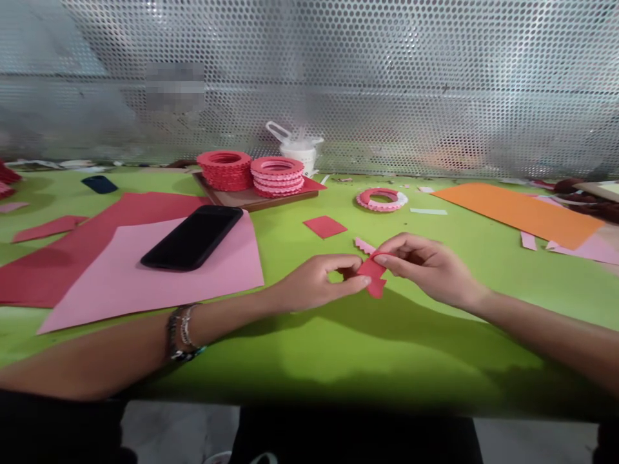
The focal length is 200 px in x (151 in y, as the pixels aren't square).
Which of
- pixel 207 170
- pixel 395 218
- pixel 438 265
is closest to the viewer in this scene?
pixel 438 265

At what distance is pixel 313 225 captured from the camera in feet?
1.31

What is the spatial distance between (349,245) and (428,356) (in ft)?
0.68

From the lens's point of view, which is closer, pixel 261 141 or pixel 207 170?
pixel 207 170

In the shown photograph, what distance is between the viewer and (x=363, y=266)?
20.0 cm

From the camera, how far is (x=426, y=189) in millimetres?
530

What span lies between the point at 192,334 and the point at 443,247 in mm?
247

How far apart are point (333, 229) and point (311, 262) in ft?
0.61

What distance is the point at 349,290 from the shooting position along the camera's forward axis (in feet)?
0.62

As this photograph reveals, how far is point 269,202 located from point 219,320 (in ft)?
1.07

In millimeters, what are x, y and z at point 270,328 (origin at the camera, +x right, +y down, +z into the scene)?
(-38, 132, 220)

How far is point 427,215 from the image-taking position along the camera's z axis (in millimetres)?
408

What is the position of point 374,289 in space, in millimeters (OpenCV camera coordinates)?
(68, 78, 202)

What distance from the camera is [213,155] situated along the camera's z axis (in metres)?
0.51

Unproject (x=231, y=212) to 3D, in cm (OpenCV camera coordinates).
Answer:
(-13.9, -4.8, 40.2)

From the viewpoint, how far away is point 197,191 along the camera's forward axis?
0.53 meters

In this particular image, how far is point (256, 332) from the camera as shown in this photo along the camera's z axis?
22.0cm

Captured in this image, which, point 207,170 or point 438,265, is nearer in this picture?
point 438,265

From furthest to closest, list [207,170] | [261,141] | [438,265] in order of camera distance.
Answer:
[261,141] > [207,170] > [438,265]

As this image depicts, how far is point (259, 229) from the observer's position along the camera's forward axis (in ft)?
1.30

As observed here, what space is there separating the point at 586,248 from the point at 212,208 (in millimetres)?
691

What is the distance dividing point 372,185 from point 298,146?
0.24 meters
